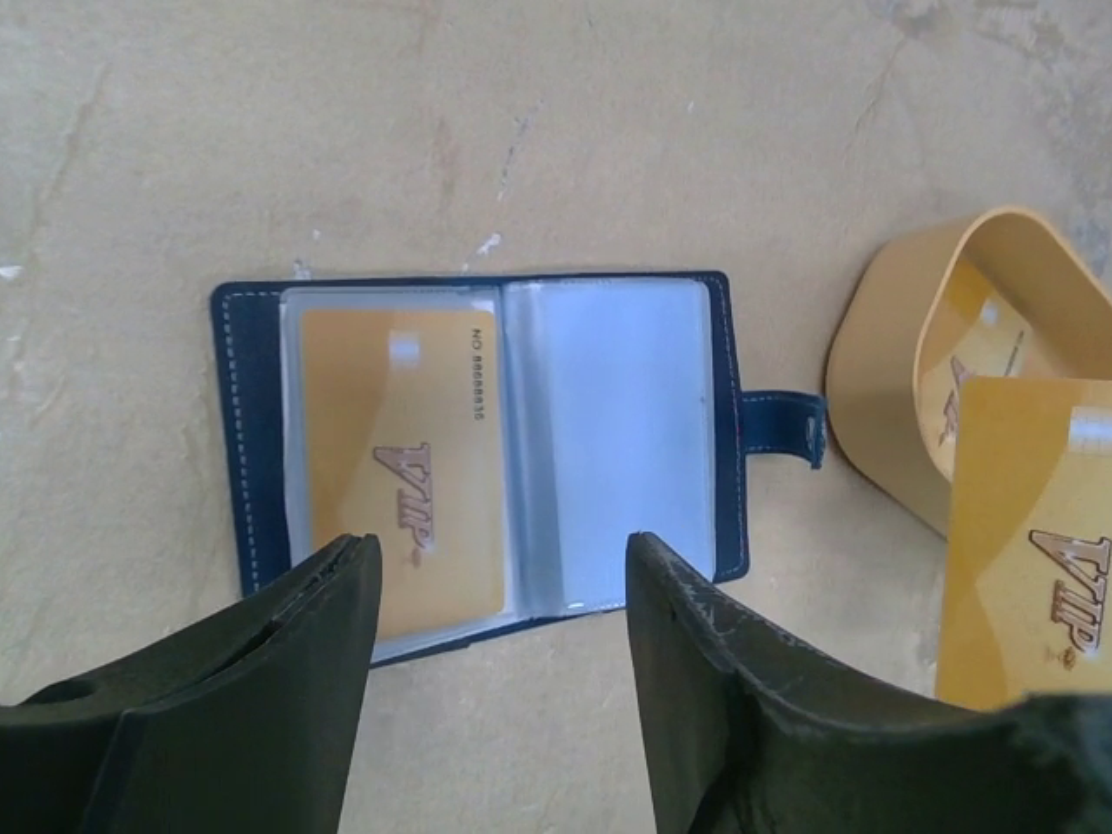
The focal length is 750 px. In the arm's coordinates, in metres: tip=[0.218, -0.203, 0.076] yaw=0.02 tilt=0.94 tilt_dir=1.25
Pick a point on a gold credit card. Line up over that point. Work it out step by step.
Gold credit card: at (402, 417)
Going straight down, the gripper lands at: (422, 524)
Error right in the image: about -0.006 m
Error up in the image: about 0.027 m
Image right, in the arm's axes = (cos(yaw), sin(yaw)) = (cos(0.02), sin(0.02)) = (1.000, 0.020)
Image up, in the arm's axes = (-sin(yaw), cos(yaw)) = (-0.020, 1.000)
Move = error right * image right + error up * image up = -0.006 * (1.000, 0.020) + 0.027 * (-0.020, 1.000) = (-0.007, 0.027) m
Target = tip + move = (0.218, -0.203) + (-0.007, 0.027) = (0.211, -0.176) m
Distance to move = sqrt((-0.007)^2 + 0.027^2) = 0.028 m
Lined up before the move (within 0.02 m)? 0.028 >= 0.02, so no
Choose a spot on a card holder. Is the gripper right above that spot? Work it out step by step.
Card holder: at (575, 421)
Going straight down, the gripper lands at: (422, 524)
Error right in the image: about 0.046 m
Error up in the image: about 0.028 m
Image right, in the arm's axes = (cos(yaw), sin(yaw)) = (cos(0.02), sin(0.02)) = (1.000, 0.020)
Image up, in the arm's axes = (-sin(yaw), cos(yaw)) = (-0.020, 1.000)
Move = error right * image right + error up * image up = 0.046 * (1.000, 0.020) + 0.028 * (-0.020, 1.000) = (0.045, 0.029) m
Target = tip + move = (0.218, -0.203) + (0.045, 0.029) = (0.263, -0.174) m
Distance to move = sqrt(0.045^2 + 0.029^2) = 0.054 m
Lined up (within 0.02 m)? 0.054 >= 0.02, so no
